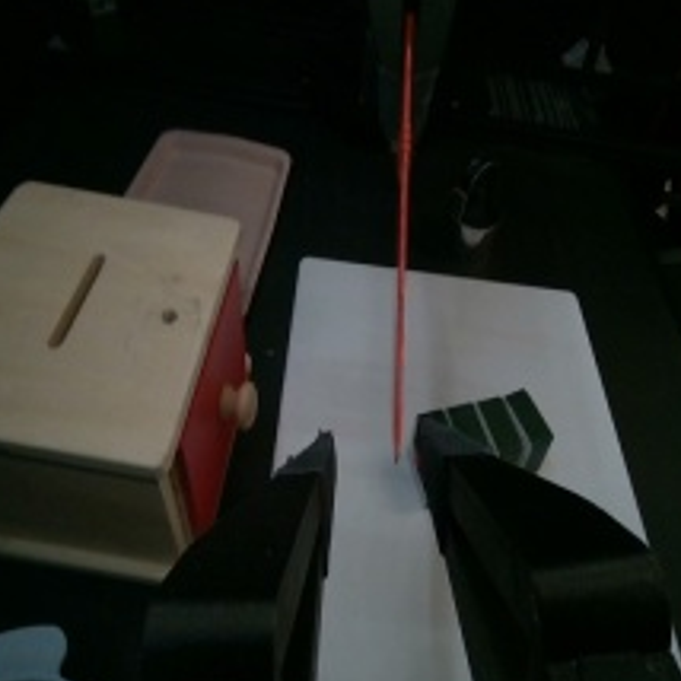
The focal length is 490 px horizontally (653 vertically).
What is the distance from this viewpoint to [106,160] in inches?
21.78

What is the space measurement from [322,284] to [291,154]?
6.97 inches

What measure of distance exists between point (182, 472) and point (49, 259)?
5.20 inches

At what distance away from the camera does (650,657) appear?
0.070m

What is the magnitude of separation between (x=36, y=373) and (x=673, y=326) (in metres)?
0.540

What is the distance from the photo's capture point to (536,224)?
21.71 inches

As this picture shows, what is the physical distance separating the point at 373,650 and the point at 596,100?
66.0 centimetres

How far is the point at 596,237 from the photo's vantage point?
0.549 m

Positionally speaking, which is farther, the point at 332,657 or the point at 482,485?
the point at 332,657

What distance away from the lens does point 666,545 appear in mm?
345

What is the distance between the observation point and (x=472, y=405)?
0.349 meters

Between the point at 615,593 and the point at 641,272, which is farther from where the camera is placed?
the point at 641,272

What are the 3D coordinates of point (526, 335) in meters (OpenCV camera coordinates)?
(0.175, -0.003, 0.452)

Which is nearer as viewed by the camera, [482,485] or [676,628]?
[482,485]

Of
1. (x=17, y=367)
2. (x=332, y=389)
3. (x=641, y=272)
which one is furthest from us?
(x=641, y=272)

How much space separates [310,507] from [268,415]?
292 millimetres

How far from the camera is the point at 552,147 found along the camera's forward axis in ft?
2.119

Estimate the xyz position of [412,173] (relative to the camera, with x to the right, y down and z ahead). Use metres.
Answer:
(0.086, -0.148, 0.587)

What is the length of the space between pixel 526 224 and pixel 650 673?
1.726 feet

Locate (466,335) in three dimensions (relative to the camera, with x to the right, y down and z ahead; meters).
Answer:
(0.116, -0.003, 0.446)

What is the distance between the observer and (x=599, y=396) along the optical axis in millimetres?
418

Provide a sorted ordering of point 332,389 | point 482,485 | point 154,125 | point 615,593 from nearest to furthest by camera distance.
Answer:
point 615,593
point 482,485
point 332,389
point 154,125

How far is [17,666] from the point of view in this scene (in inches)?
9.32
